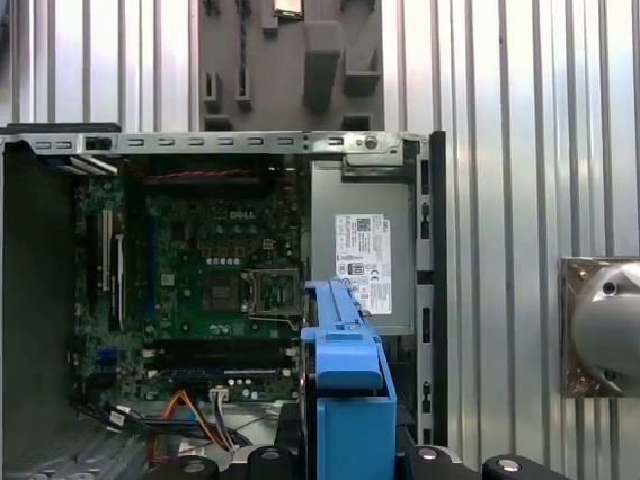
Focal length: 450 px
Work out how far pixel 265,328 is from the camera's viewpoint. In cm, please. 48.1cm
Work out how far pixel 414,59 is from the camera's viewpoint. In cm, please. 52.2cm
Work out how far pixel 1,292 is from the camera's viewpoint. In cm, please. 32.5cm
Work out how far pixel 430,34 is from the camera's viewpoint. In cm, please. 52.5cm
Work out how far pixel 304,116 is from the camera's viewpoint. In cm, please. 50.7cm
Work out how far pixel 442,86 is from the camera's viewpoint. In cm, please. 52.2cm
